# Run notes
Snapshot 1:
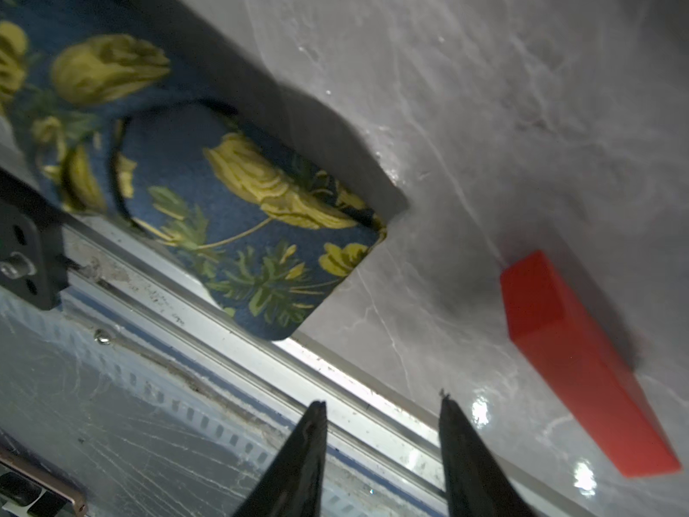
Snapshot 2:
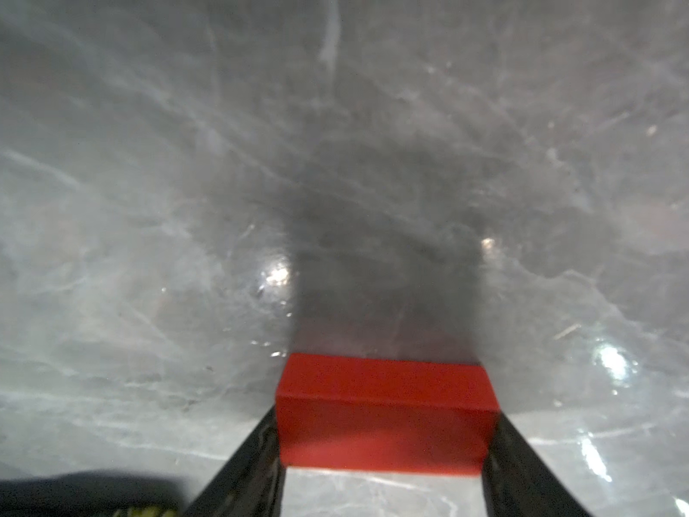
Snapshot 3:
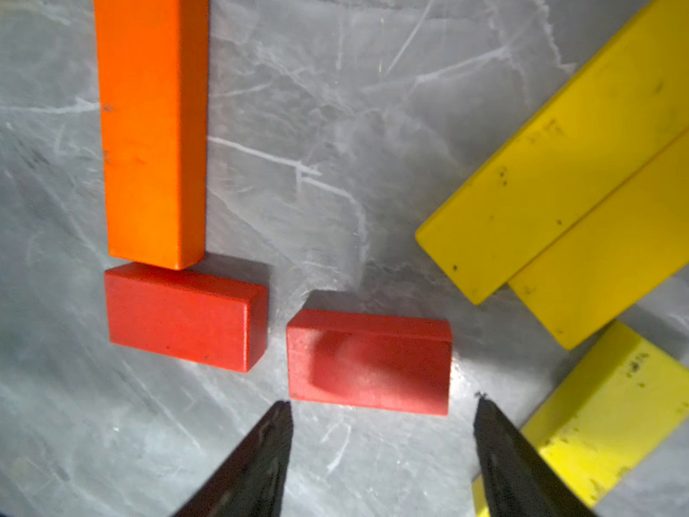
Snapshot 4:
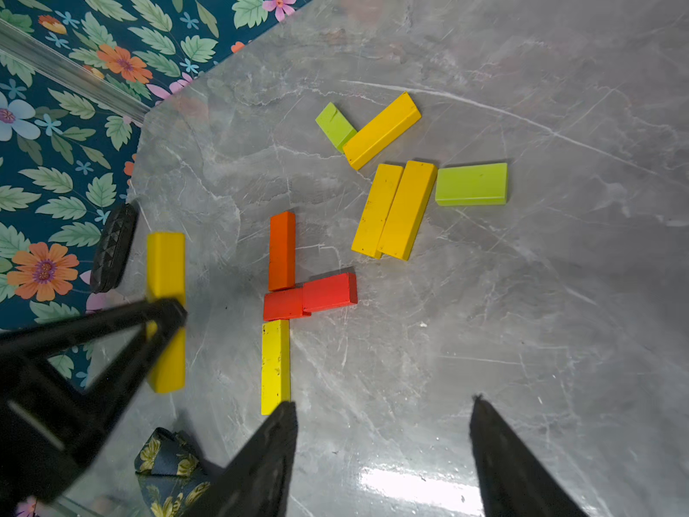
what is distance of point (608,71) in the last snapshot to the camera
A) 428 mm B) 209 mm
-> B
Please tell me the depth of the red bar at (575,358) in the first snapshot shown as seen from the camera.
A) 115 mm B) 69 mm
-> B
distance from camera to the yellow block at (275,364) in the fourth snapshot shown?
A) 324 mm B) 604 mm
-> A
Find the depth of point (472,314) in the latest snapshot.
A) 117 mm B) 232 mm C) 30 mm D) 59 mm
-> B
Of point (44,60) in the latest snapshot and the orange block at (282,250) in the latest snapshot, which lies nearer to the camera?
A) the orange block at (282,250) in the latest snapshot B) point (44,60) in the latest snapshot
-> A
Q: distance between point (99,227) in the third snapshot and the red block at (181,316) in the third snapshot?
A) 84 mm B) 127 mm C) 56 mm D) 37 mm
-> C
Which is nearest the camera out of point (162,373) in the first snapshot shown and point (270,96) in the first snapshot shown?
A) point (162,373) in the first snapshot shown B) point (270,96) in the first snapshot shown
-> B
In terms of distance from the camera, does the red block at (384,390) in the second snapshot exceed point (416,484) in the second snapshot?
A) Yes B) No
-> B
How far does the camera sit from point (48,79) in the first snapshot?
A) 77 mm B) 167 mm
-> A
